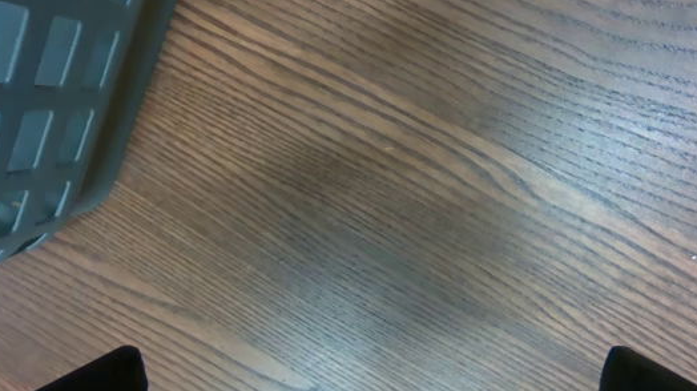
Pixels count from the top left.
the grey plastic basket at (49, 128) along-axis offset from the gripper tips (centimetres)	9.9
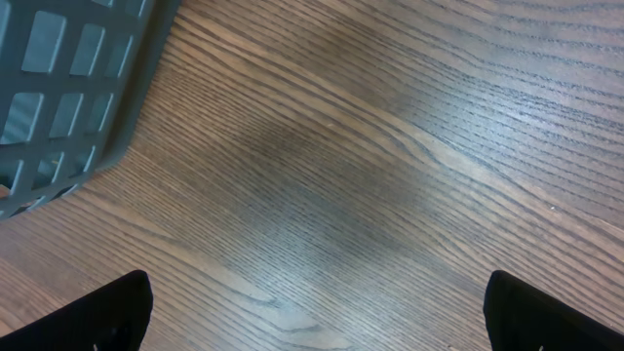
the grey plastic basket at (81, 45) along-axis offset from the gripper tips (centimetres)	10.3
